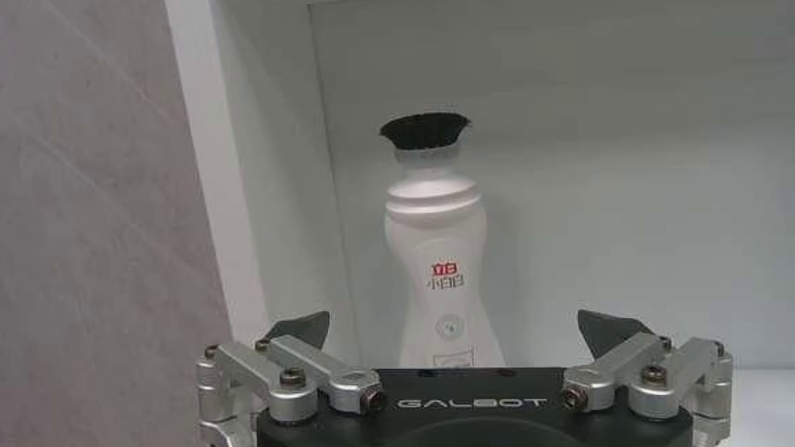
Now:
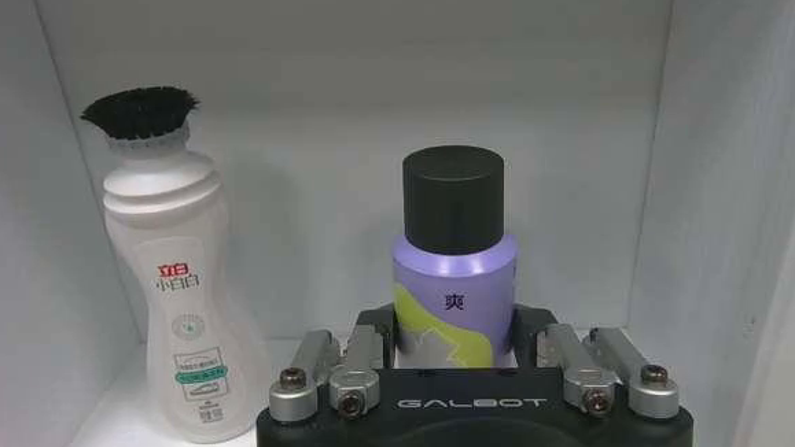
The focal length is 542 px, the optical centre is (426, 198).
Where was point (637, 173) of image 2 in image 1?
out of view
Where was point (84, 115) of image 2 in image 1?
[379, 133]
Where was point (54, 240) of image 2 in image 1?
[320, 258]
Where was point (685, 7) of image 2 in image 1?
out of view
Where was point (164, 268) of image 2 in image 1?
[436, 266]
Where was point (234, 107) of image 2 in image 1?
[467, 144]
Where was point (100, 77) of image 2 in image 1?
[357, 123]
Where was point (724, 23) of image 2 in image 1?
out of view
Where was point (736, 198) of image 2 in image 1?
out of view
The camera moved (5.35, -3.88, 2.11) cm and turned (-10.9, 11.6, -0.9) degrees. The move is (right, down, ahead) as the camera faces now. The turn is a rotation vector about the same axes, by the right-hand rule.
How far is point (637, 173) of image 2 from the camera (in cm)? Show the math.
Match in image 1: out of view, so can't triangulate
Depth ≈ 25.9 cm
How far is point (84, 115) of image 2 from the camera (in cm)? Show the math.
Match in image 1: (379, 133)
Lens distortion: small
With the camera's turn undone = (379, 133) rotated by (10.9, -11.6, 0.9) degrees = (262, 18)
Shift in x = 262 - 84 = 178 px
Pixels from centre = 262 - 426 = -164 px
Depth = (focal length · move right - pixels from centre · move ahead) / shift = (542 · 5.35 - (-164) · 2.11) / 178 = (2899.7 - (-346.04)) / 178 = 3245.74 / 178 = 18.2 cm
